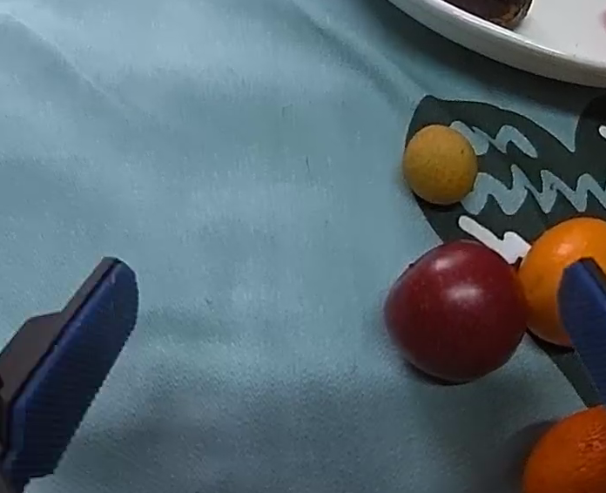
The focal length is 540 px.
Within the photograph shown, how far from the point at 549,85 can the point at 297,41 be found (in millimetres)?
113

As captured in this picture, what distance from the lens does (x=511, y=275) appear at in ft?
0.44

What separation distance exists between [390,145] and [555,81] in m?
0.09

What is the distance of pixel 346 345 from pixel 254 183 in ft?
0.21

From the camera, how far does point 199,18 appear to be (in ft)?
0.71

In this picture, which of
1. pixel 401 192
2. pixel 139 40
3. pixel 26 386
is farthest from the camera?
pixel 139 40

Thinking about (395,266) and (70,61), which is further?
(70,61)

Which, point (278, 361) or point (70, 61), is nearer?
point (278, 361)

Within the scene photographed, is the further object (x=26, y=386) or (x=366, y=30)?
(x=366, y=30)

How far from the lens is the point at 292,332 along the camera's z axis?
0.516ft

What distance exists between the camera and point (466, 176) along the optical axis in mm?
169

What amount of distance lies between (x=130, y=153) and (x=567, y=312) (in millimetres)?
148

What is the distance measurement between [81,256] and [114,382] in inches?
1.70

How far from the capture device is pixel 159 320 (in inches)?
6.16

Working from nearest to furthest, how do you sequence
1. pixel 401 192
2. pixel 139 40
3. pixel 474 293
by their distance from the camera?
pixel 474 293 < pixel 401 192 < pixel 139 40

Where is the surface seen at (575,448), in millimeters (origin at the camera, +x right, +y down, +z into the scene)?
(62, 52, 110)

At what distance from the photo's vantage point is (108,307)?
0.11 metres

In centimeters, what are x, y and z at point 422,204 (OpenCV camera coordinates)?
(4.1, -1.4, 18.2)

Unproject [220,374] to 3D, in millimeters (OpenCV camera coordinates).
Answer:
(-23, 37, 150)

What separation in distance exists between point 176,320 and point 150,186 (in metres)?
0.05

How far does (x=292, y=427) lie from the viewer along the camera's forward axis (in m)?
0.14

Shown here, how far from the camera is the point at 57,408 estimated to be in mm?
84

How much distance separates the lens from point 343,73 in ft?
0.68
